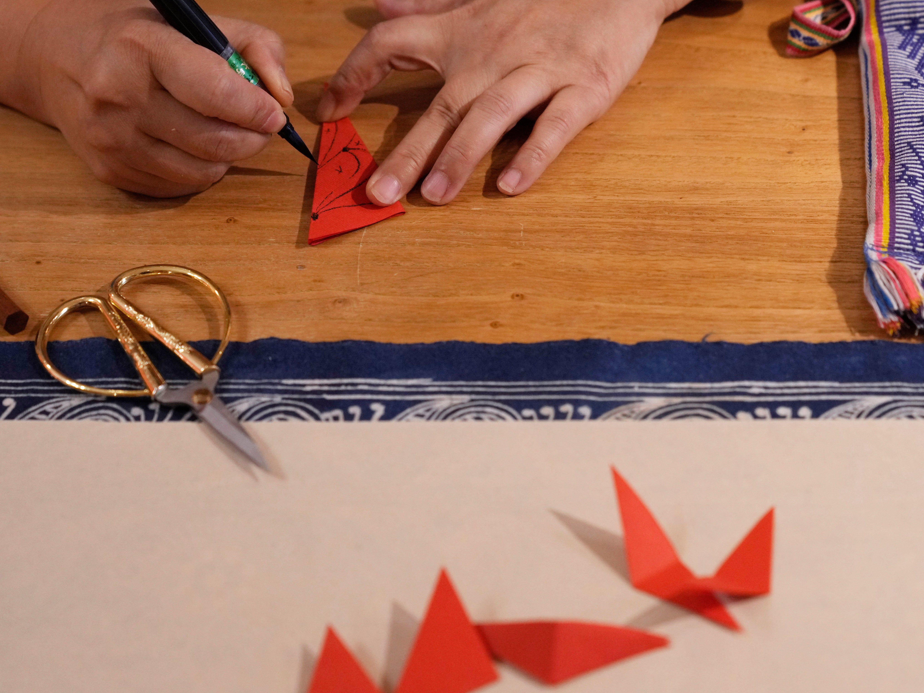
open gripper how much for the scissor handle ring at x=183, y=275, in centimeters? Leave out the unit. 4.6
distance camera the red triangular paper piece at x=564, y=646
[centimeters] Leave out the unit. 33.3
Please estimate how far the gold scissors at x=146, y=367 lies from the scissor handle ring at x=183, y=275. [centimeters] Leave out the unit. 5.3
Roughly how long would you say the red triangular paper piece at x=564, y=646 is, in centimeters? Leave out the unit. 5.6
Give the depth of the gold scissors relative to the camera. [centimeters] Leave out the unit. 40.5
